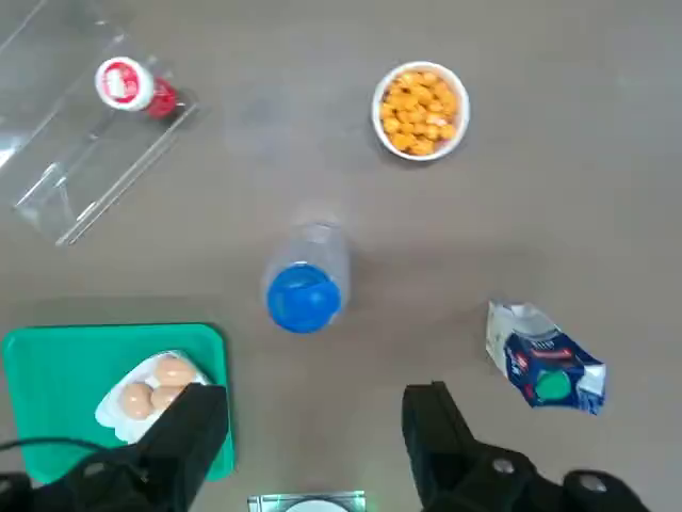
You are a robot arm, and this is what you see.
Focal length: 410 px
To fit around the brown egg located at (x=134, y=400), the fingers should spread 1.9 in.
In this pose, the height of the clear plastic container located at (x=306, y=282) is 9.8 in.
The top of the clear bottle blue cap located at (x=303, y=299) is 9.9 in above the tabletop.
